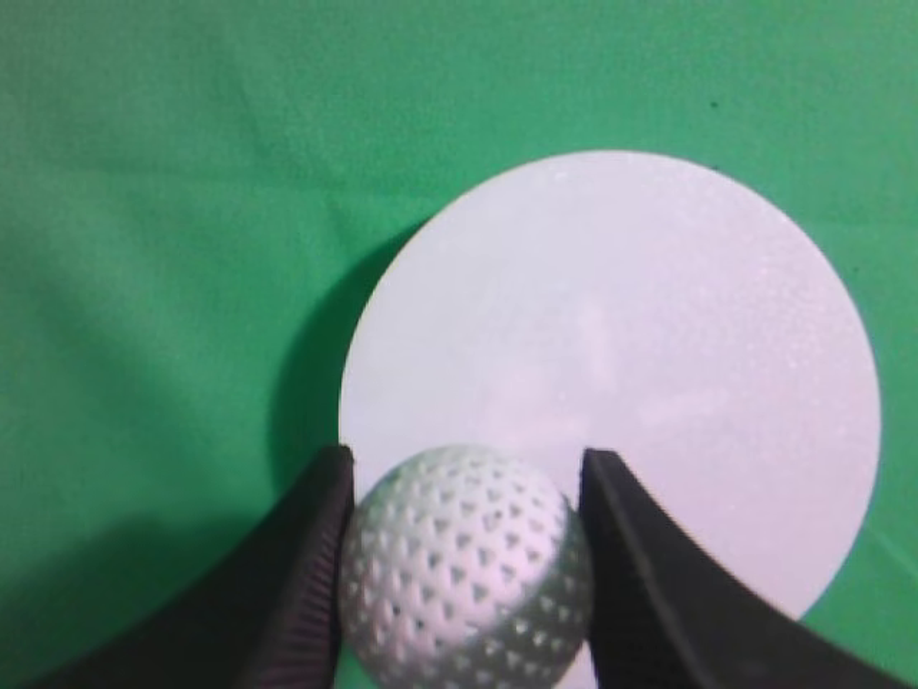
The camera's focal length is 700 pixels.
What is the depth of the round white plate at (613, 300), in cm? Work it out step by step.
Real size ≈ 11.7 cm
Opposite edges: (377, 289), (879, 427)
Apparent size = √((879 − 377)² + (427 − 289)²) = 521 px
Depth = focal length × real size ÷ apparent size = 700 × 11.7 ÷ 521 = 15.7 cm
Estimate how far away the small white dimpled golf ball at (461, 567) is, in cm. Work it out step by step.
Real size ≈ 3.5 cm
Opposite edges: (342, 567), (591, 567)
Apparent size = 591 − 342 = 249 px
Depth = focal length × real size ÷ apparent size = 700 × 3.5 ÷ 249 = 9.8 cm
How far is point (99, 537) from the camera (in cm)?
18.2
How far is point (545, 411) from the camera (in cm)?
16.4
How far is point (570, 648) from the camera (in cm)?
9.8
